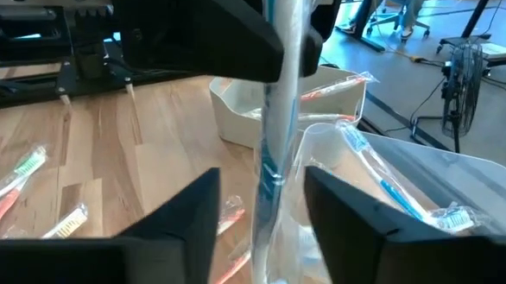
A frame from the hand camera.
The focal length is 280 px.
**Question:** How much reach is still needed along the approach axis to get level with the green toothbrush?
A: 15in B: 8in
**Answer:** B

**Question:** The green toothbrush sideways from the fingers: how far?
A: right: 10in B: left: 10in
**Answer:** B

